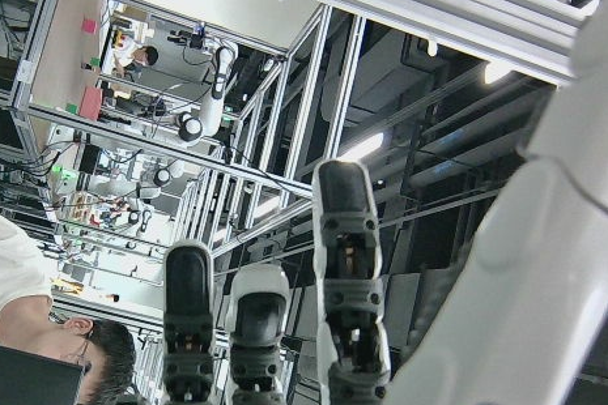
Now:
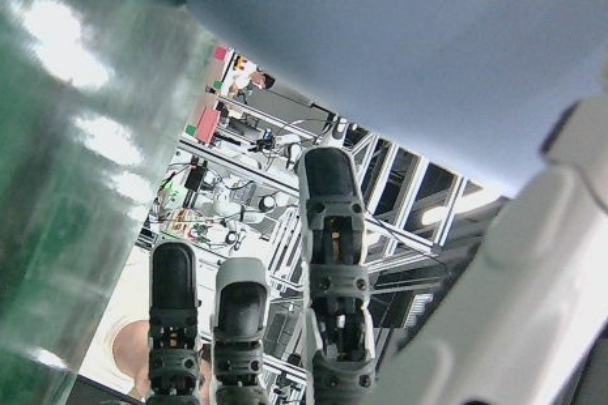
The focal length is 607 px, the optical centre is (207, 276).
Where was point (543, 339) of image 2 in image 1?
moved
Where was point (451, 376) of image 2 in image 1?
moved
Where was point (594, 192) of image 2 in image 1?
moved
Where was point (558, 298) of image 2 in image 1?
moved
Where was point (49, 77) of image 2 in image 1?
out of view
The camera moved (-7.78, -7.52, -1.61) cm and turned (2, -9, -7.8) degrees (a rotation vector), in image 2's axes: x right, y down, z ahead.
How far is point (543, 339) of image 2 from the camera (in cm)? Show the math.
Match in image 1: it moved, so can't triangulate
Estimated depth ≈ 8.2 cm
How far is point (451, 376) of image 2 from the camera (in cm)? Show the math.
Match in image 1: it moved, so can't triangulate
Estimated depth ≈ 8.3 cm
